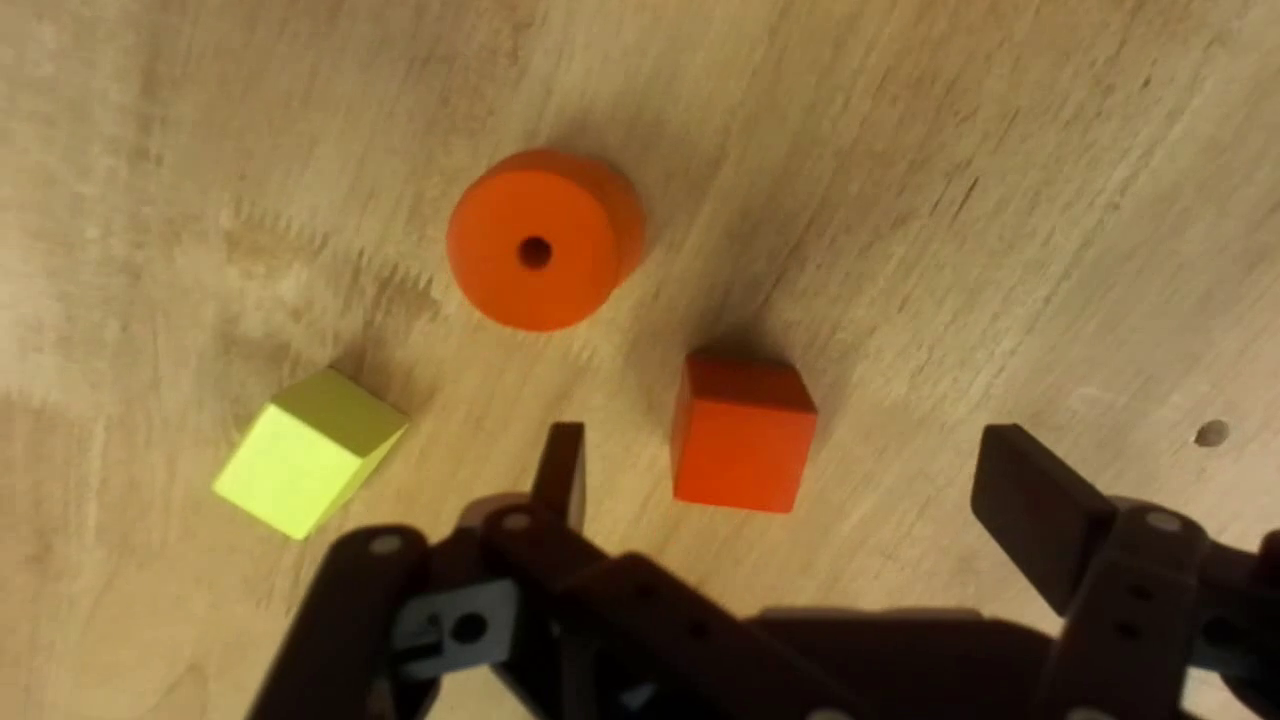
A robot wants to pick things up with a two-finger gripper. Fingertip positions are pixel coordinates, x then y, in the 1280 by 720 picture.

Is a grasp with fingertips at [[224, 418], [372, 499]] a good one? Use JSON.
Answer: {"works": true}

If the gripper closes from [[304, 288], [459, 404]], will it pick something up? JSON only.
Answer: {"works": false, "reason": "misses"}

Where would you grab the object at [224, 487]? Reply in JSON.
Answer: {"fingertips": [[239, 379], [393, 480]]}

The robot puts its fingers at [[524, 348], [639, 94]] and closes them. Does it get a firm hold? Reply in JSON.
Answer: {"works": true}

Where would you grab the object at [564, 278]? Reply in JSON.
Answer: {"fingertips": [[436, 160], [657, 273]]}

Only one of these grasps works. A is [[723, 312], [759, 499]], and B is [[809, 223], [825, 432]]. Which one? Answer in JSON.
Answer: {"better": "A", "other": "slips"}

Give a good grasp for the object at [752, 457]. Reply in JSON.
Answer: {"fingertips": [[637, 400], [826, 425]]}

